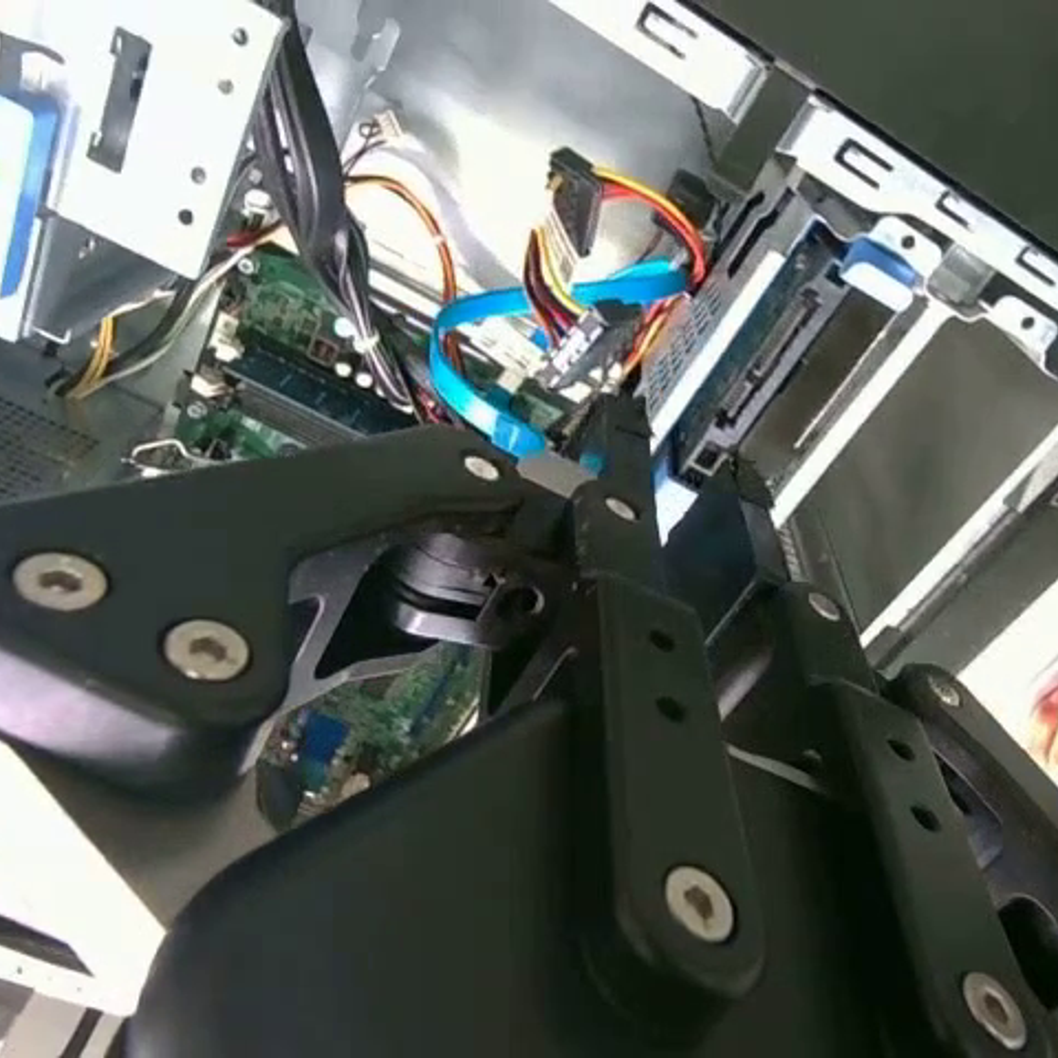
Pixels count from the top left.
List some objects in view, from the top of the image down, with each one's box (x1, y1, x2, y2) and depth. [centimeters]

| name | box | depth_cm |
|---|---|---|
| black cable bundle | [256, 0, 417, 410] | 22.0 |
| black cable connector | [549, 148, 604, 258] | 21.6 |
| black cable connector | [655, 170, 721, 238] | 30.7 |
| green circuit board | [238, 253, 339, 368] | 35.1 |
| blue flat cable | [430, 260, 688, 458] | 25.6 |
| black cable bundle | [53, 282, 196, 397] | 35.5 |
| green circuit board | [174, 403, 302, 458] | 38.0 |
| green circuit board | [313, 644, 483, 778] | 47.0 |

